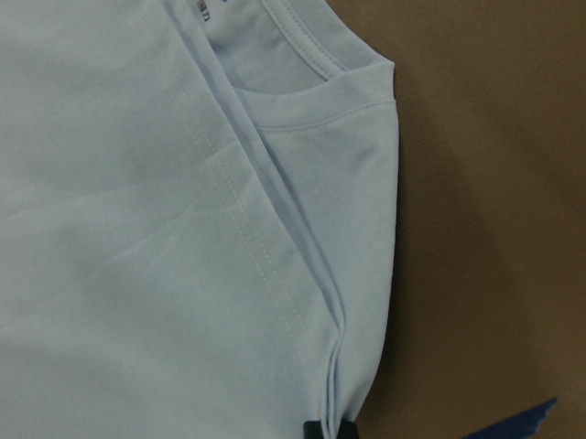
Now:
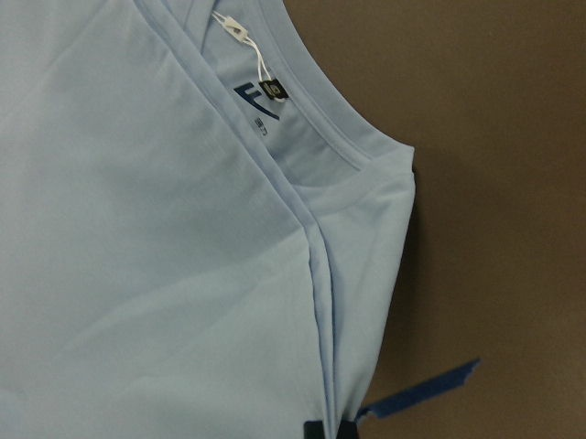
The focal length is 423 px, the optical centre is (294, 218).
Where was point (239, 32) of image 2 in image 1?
out of view
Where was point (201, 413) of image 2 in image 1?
out of view
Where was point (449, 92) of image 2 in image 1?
[507, 37]
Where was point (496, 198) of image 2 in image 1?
[573, 179]
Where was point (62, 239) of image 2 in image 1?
out of view
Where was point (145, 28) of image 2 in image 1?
out of view
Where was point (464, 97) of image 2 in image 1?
[528, 43]
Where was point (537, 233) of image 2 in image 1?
out of view
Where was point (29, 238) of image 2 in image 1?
out of view
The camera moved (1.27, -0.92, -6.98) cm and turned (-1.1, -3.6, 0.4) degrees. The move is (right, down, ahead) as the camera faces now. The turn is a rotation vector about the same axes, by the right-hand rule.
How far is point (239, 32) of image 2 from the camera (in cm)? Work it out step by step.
Same point in image 1: out of view, so can't triangulate
Depth: about 27.4 cm
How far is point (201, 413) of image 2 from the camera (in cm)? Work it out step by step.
Same point in image 1: out of view, so can't triangulate
Depth: about 25.7 cm
